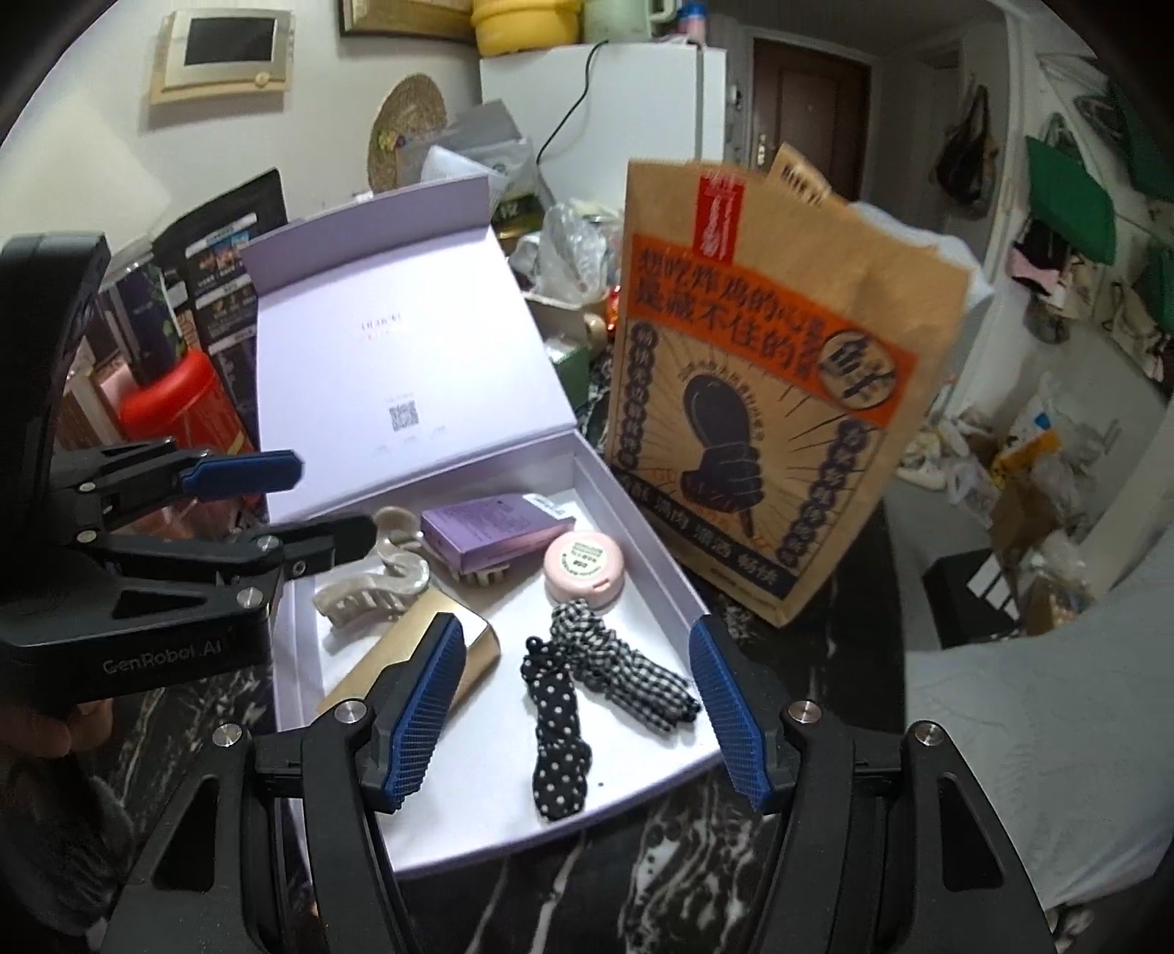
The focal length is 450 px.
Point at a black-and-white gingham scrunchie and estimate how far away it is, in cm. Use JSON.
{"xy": [601, 660], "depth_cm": 21.7}
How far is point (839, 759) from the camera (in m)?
0.060
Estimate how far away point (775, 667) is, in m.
0.242
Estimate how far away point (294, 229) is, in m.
0.264
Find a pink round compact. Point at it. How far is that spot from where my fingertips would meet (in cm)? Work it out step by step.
Where the fingertips would meet: pixel (582, 625), depth ≈ 12.9 cm
Pink round compact: pixel (585, 561), depth ≈ 27.0 cm
Forward = object depth − fingertip depth = 27.0 − 12.9 = 14.1 cm
Right of the fingertips ≈ 0.3 cm
Down from the fingertips ≈ 0.0 cm
Straight-line distance = √(forward² + right² + down²) = √(14.1² + 0.3² + 0.0²) = 14.1 cm
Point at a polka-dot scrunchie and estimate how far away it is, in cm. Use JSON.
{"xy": [564, 756], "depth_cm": 18.9}
